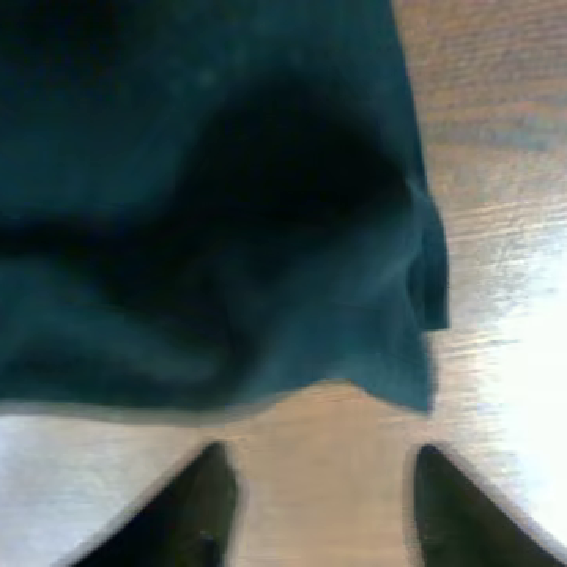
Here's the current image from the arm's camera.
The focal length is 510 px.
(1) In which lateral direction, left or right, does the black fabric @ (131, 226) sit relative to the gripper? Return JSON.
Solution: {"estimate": "left"}
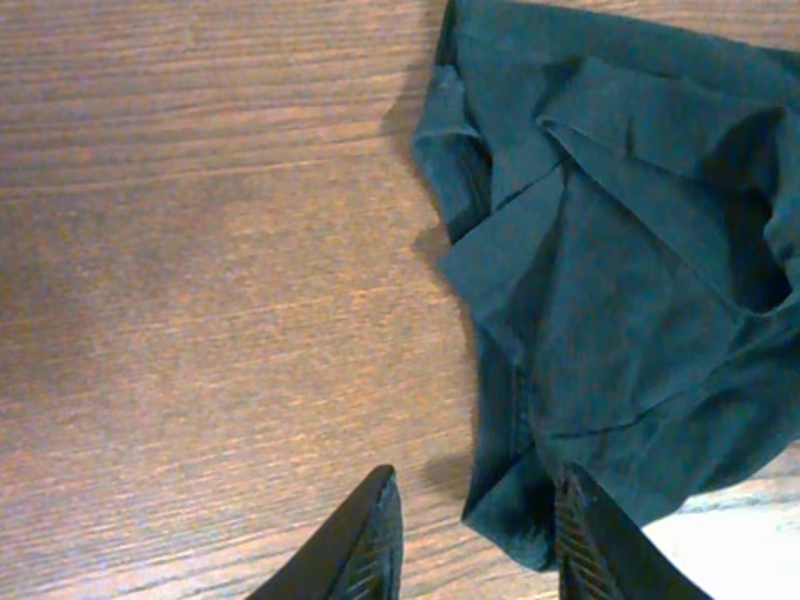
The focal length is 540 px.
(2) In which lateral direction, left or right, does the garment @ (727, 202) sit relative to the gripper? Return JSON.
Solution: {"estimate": "right"}
